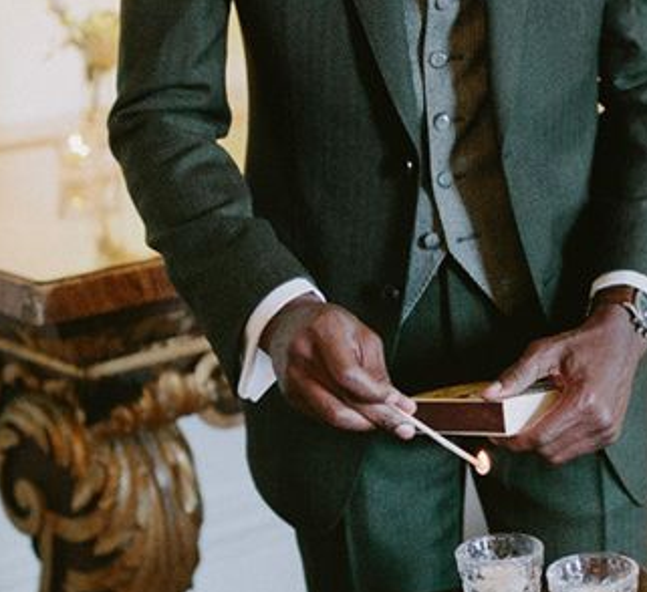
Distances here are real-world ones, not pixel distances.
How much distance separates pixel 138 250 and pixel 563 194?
0.69 metres

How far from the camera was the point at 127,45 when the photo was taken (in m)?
2.00

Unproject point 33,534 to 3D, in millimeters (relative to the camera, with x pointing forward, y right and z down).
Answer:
(2681, -404, 334)

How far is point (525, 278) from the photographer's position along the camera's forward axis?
1998 mm

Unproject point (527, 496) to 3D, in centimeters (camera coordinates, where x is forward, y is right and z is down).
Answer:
(202, 22, 21)

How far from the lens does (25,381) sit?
2.58 meters

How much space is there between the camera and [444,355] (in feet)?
6.61

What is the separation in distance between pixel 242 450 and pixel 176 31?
165 cm

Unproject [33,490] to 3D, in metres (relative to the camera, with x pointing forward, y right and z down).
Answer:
(2.63, -0.40, 0.27)

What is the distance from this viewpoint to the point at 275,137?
2038 millimetres

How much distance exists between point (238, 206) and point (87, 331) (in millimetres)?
549

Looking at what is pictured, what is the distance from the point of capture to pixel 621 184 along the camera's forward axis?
2053 mm

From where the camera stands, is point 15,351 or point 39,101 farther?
point 39,101

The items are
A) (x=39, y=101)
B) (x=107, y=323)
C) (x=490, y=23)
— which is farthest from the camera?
(x=39, y=101)

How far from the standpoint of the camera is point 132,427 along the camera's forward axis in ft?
8.32

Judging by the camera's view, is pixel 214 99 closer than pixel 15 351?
Yes

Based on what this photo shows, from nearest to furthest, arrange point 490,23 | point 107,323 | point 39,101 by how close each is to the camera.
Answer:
point 490,23 → point 107,323 → point 39,101

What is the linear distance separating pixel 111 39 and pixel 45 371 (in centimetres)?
66

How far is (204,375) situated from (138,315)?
16 centimetres

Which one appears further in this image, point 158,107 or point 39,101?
point 39,101

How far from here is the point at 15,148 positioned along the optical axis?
3.14 m

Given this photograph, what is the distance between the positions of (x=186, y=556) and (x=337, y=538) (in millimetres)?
593

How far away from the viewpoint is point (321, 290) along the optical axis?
80.1 inches
